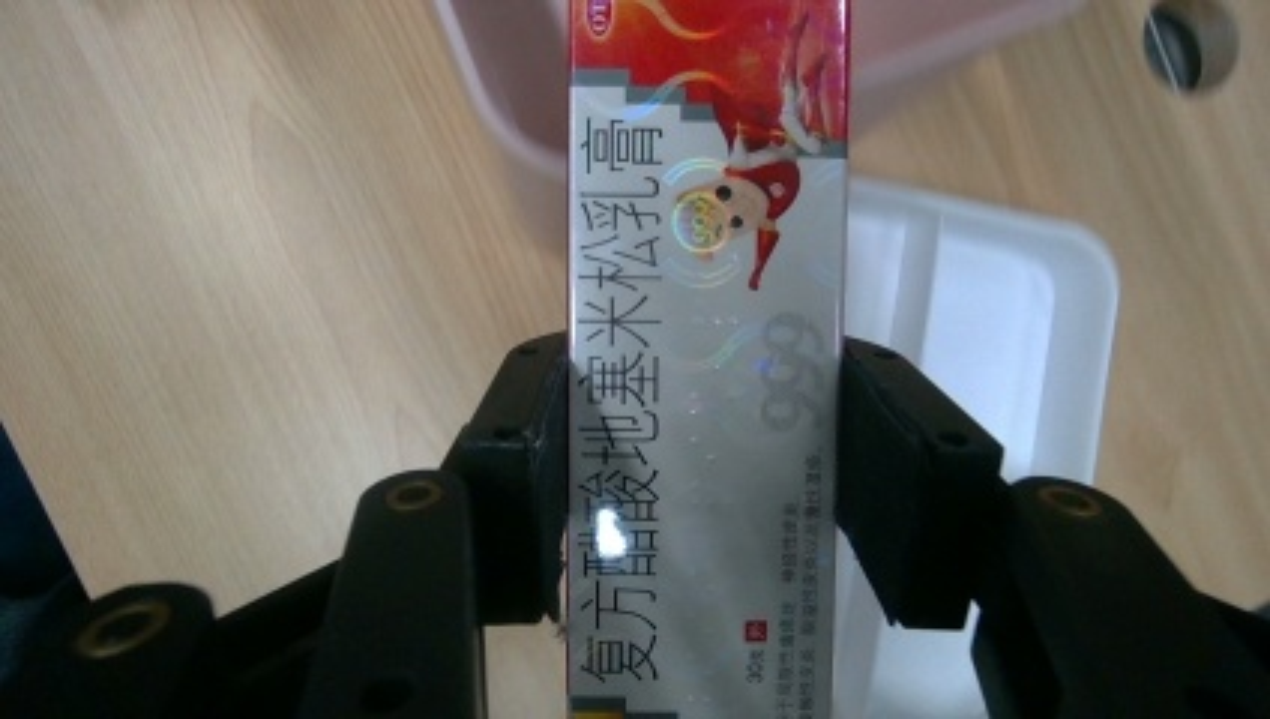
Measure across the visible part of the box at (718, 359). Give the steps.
Real span: about 3.4 cm
Endpoints: (574, 358), (838, 360)
Apparent span = sqrt((838 - 574)^2 + (360 - 358)^2) = 264 px
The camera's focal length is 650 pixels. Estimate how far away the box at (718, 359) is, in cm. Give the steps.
Depth = focal length * real span / apparent span = 650 * 3.4 / 264 = 8.4 cm
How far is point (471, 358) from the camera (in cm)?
25.5
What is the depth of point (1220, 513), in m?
0.30
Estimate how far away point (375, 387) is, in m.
0.25
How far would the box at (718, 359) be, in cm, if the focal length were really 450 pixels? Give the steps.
Depth = focal length * real span / apparent span = 450 * 3.4 / 264 = 5.8 cm
